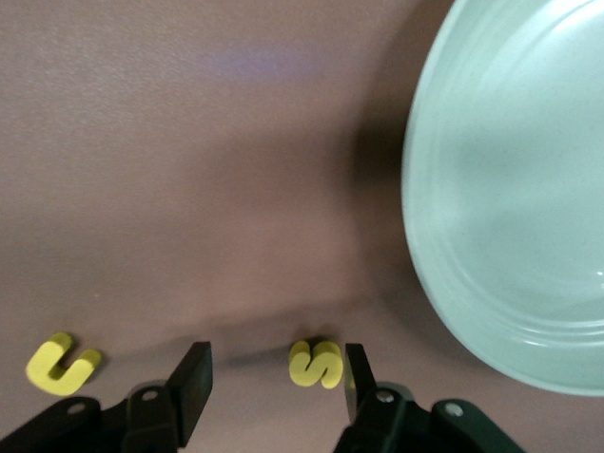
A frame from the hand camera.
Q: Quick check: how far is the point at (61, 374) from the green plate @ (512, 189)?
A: 21.0 centimetres
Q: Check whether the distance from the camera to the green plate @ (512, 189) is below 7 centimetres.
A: No
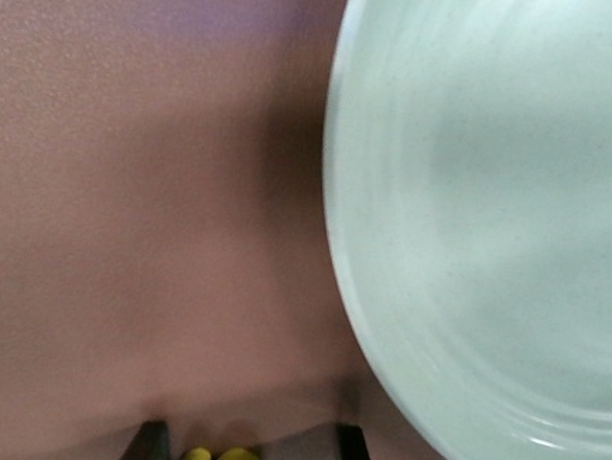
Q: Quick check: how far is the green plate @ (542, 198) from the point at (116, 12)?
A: 11.2 centimetres
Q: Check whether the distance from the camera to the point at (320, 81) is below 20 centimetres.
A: Yes
